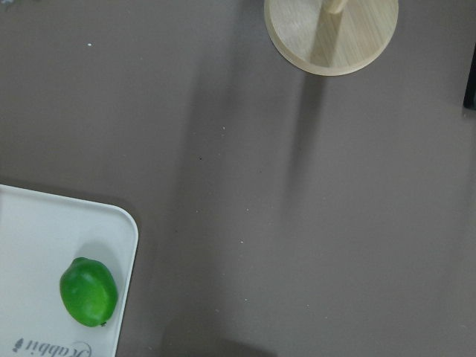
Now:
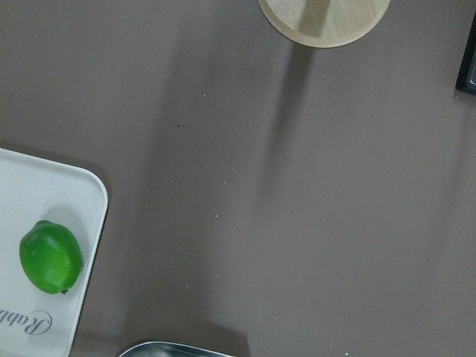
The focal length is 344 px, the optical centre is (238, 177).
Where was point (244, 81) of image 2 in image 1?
[260, 112]
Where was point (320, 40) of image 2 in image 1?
[330, 69]
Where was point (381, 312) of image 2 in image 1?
[404, 326]
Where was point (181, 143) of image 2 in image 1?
[204, 175]
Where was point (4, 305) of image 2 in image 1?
[45, 338]
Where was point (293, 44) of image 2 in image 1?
[305, 74]
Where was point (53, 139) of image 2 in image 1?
[82, 178]
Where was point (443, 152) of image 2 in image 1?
[455, 169]
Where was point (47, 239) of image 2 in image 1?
[86, 276]
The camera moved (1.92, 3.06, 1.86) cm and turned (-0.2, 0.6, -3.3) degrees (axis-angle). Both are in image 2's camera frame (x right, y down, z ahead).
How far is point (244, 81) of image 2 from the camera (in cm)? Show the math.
Same point in image 1: (260, 112)
Lens distortion: small
With the camera's turn undone = (260, 112) rotated by (0.2, -0.6, 3.3) degrees = (260, 112)
Shift in y = 112 - 81 = 31 px
Pixels from centre = 112 - 177 = -65 px
Depth = (focal length * move down - pixels from centre * move ahead) / shift = (344 * 3.06 - (-65) * 1.86) / 31 = (1052.64 - (-120.9)) / 31 = 1173.54 / 31 = 37.9 cm
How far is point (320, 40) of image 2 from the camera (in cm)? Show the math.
Same point in image 1: (330, 69)
Lens distortion: small
With the camera's turn undone = (330, 69) rotated by (0.2, -0.6, 3.3) degrees = (332, 73)
Shift in y = 73 - 40 = 33 px
Pixels from centre = 73 - 177 = -104 px
Depth = (focal length * move down - pixels from centre * move ahead) / shift = (344 * 3.06 - (-104) * 1.86) / 33 = (1052.64 - (-193.44)) / 33 = 1246.08 / 33 = 37.8 cm
